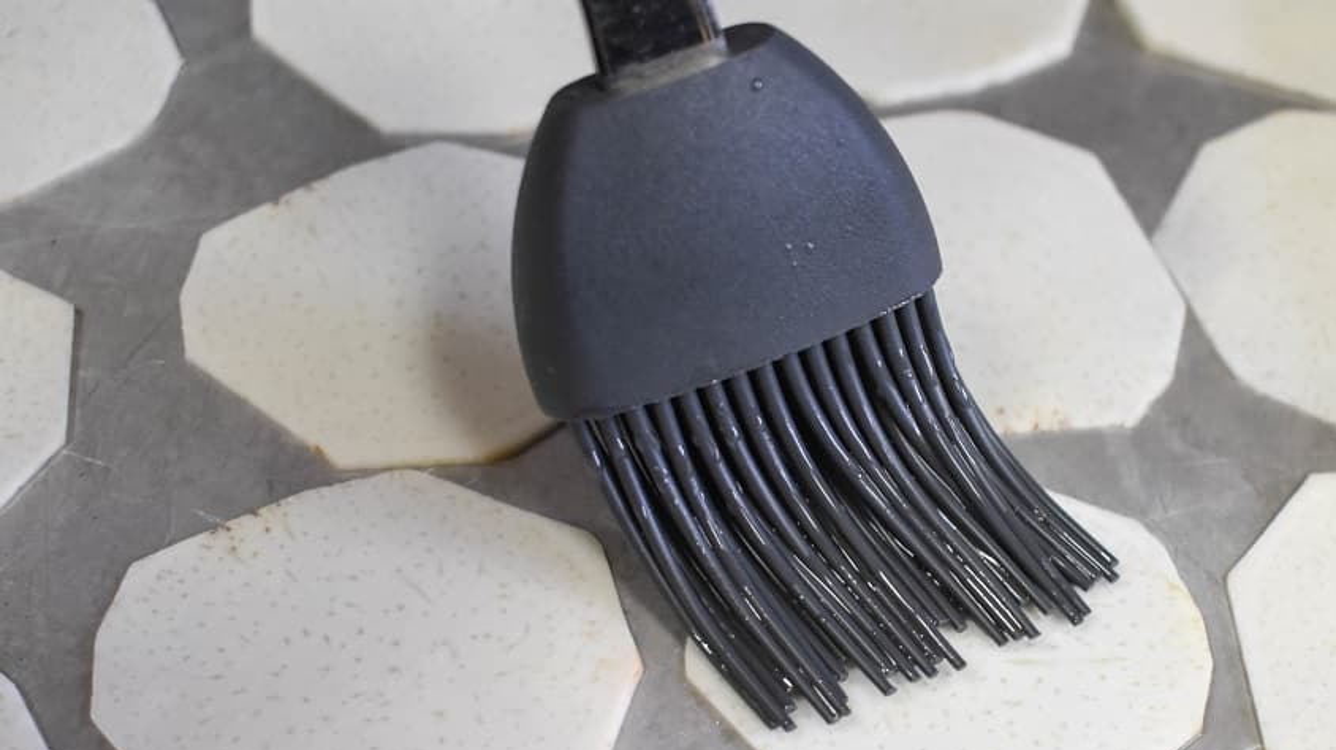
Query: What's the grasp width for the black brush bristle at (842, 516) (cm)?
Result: about 4.3 centimeters
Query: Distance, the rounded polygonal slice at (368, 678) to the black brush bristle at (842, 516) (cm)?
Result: about 5.3 centimeters
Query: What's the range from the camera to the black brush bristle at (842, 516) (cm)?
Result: about 28.3 centimeters
